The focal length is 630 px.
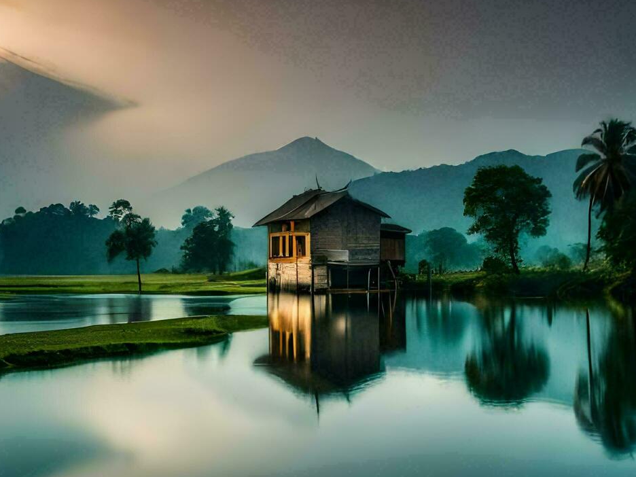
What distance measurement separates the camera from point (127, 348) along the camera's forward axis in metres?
22.3

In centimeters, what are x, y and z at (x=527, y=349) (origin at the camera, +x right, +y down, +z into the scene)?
(772, 414, 2368)

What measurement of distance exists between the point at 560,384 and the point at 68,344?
53.1 feet

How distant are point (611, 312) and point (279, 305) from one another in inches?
870

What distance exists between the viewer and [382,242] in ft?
205

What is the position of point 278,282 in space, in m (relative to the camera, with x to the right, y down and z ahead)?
(-3.98, 4.47, 63.23)

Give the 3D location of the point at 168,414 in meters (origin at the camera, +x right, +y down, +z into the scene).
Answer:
(-3.23, 3.81, 13.24)

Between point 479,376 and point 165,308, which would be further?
point 165,308

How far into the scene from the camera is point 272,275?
64775mm

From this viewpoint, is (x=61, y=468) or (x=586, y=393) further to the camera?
(x=586, y=393)

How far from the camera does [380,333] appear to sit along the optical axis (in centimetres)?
2827

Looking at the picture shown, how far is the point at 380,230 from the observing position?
201 ft

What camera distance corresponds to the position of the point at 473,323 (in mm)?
33438

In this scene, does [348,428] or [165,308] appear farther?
[165,308]

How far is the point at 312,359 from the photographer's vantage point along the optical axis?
20.7 m

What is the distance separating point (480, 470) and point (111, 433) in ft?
22.3

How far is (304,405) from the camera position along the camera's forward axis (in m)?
14.2

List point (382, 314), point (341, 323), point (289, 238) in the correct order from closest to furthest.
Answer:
1. point (341, 323)
2. point (382, 314)
3. point (289, 238)

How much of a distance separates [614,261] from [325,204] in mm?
24998

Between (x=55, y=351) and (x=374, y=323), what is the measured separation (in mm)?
17362

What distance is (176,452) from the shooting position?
1069 centimetres

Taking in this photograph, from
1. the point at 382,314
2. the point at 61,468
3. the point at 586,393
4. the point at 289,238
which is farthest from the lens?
the point at 289,238

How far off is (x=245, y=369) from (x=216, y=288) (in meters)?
54.2
